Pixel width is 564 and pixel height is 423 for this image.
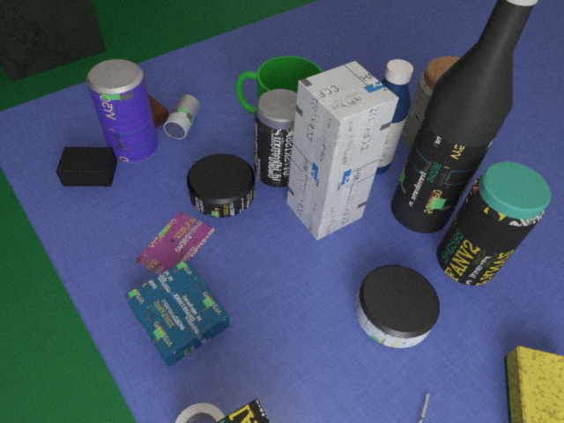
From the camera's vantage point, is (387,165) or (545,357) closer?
(545,357)

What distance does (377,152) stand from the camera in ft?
1.619

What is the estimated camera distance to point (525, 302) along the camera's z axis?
527 mm

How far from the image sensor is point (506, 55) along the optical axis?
0.406 metres

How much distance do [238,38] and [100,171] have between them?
0.390m

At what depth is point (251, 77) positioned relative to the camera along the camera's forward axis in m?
0.622

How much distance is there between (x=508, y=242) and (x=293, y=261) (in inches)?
9.05

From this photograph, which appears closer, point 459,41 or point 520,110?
point 520,110

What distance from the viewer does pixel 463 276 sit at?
1.708 feet

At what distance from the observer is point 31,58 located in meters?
2.036

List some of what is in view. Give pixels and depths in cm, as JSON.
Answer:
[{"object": "jar", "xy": [493, 222], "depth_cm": 44.7}, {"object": "can", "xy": [221, 185], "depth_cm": 56.5}, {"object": "box", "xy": [337, 145], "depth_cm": 44.0}]

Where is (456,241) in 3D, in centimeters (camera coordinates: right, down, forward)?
(18.9, 3.2, 50.1)

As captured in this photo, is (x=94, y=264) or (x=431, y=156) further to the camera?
(x=94, y=264)

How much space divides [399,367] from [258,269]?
185mm

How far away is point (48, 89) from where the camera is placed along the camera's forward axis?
2.038m

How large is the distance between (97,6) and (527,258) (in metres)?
2.581

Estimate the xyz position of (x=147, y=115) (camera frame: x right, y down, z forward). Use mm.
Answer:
(-171, -122, 588)

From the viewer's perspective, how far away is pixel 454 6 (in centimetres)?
93.7
